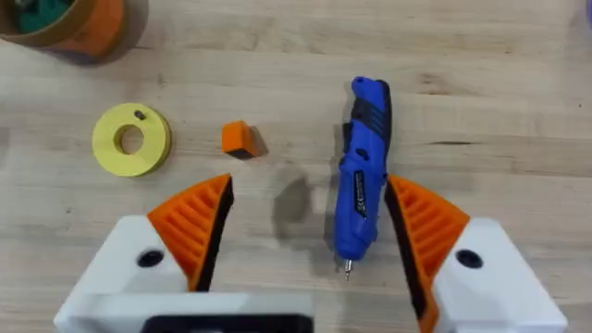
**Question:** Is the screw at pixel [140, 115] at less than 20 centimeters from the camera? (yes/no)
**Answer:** No.

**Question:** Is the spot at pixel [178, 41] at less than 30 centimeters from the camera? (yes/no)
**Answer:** No.

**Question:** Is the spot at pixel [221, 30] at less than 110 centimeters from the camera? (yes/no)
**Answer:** Yes.

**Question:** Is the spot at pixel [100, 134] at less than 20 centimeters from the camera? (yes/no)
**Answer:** No.

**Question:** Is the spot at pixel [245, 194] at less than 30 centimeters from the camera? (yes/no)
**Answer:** No.

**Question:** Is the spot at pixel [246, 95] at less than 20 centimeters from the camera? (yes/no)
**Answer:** No.

